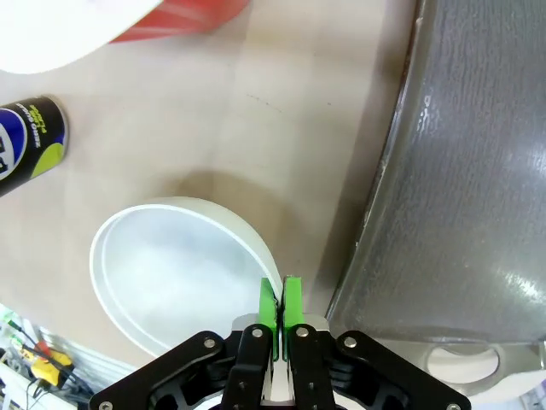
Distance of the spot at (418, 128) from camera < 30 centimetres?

yes

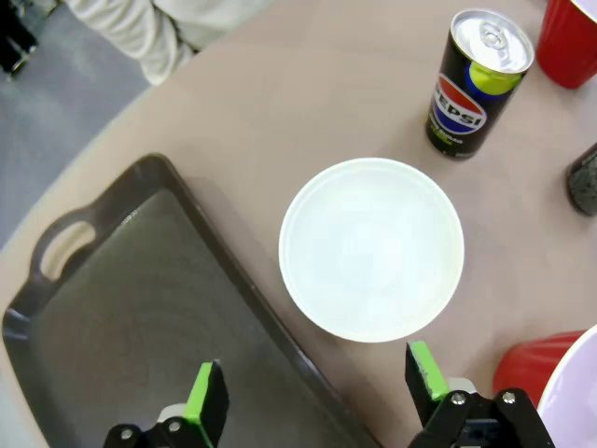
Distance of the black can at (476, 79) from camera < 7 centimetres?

no

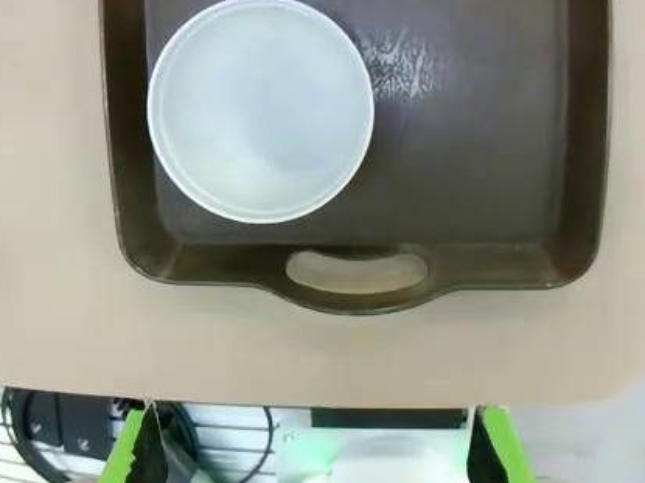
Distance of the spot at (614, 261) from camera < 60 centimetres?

yes

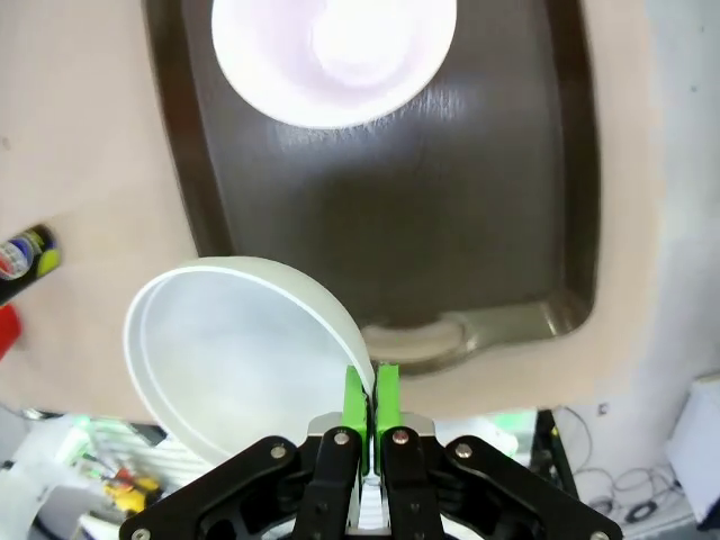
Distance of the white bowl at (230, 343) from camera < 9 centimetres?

no

